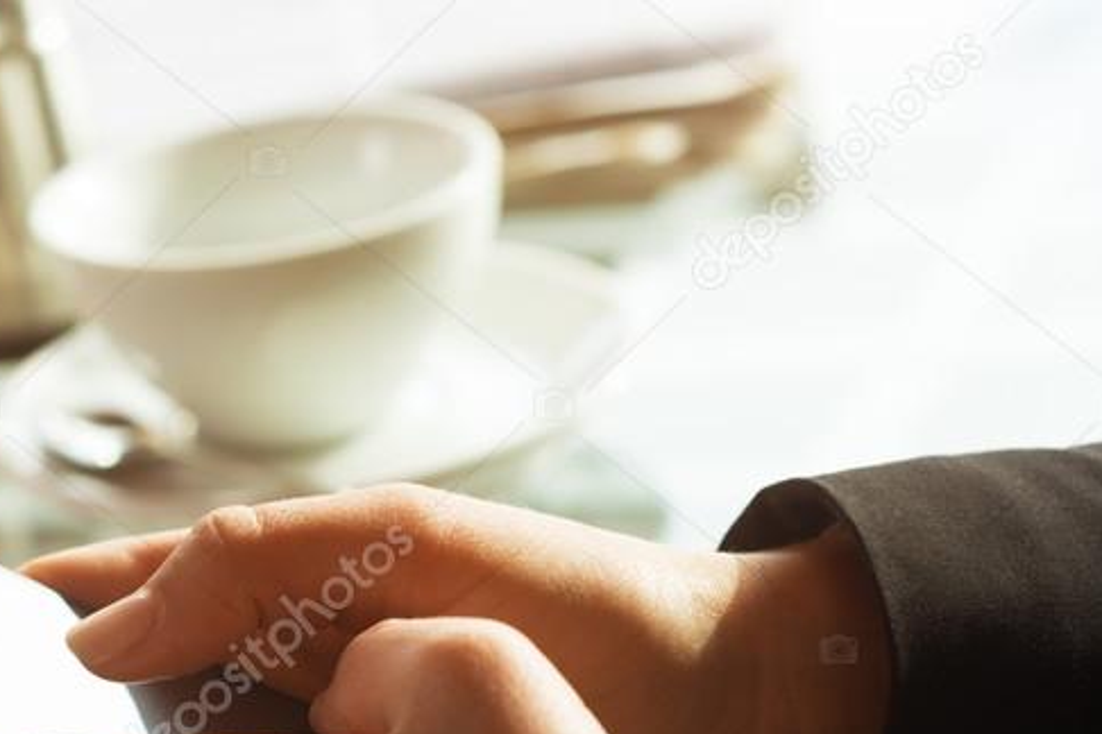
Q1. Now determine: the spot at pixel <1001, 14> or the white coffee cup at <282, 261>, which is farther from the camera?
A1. The spot at pixel <1001, 14>

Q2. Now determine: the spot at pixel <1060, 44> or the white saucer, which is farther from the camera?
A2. The spot at pixel <1060, 44>

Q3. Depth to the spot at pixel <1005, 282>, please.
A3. About 821 mm

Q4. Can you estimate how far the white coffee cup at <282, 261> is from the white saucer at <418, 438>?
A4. About 63 mm

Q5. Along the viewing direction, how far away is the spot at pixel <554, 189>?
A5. About 911 mm

